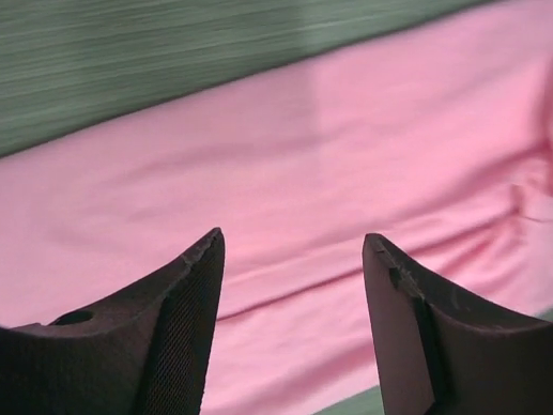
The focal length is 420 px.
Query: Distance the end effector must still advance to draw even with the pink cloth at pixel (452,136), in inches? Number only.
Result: 3.8
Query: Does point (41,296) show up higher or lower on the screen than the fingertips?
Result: Lower
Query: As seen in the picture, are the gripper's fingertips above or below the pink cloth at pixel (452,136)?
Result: Below
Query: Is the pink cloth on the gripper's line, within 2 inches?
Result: Nope
